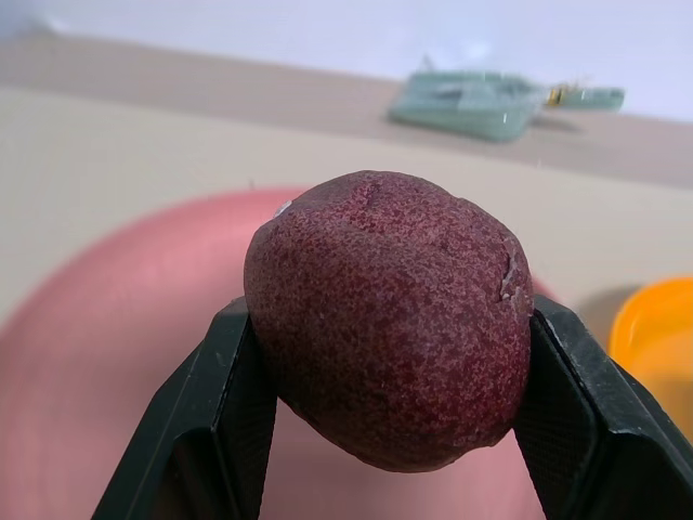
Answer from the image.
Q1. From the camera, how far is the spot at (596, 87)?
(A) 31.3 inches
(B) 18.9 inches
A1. B

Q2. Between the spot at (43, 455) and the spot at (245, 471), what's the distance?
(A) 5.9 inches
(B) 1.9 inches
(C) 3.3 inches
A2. C

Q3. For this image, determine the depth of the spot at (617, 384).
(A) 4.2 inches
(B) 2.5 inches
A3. B

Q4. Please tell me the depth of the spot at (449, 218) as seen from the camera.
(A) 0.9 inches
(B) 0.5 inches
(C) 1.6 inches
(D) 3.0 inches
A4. D

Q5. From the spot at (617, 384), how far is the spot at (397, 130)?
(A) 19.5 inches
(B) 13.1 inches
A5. B

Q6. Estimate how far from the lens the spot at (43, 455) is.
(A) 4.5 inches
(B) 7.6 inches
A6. A

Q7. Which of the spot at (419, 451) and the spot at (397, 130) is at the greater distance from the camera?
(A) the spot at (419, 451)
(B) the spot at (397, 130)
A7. B

